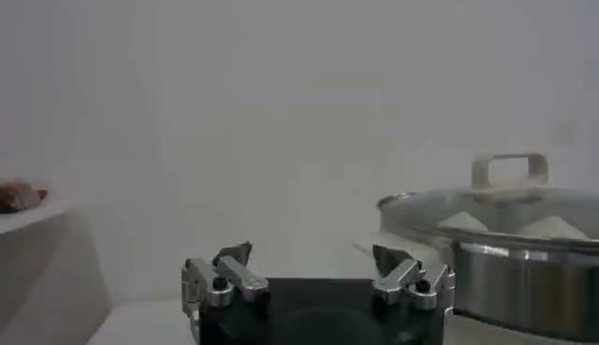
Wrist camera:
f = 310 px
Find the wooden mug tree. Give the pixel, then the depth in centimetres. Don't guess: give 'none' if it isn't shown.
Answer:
none
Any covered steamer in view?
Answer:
Yes.
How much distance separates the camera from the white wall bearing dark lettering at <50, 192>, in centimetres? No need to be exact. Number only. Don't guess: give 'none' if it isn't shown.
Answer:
none
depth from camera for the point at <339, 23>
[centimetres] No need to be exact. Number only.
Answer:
64
